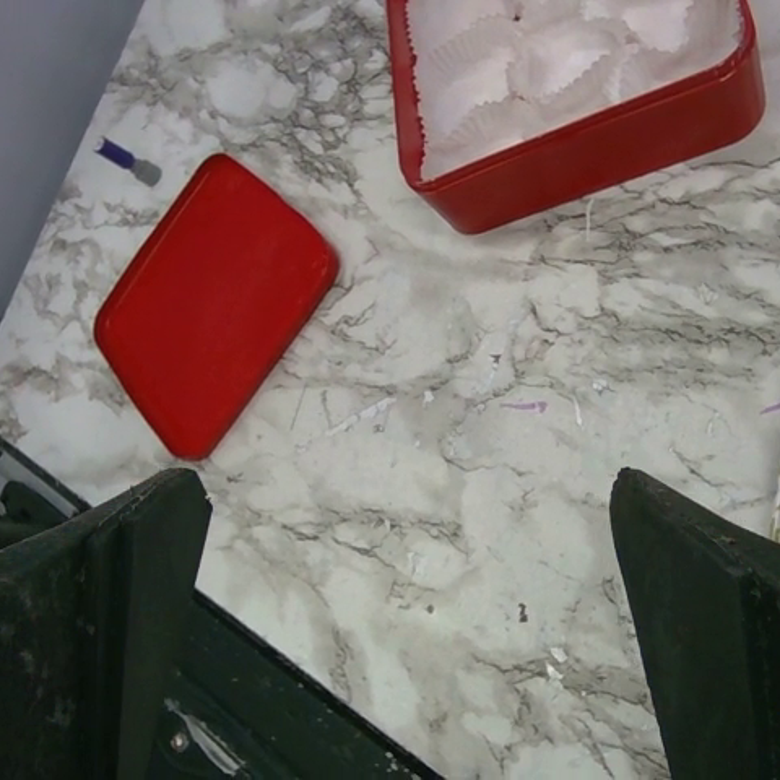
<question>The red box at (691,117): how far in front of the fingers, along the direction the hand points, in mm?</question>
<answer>236 millimeters.</answer>
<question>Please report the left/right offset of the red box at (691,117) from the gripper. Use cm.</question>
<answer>13 centimeters right.</answer>
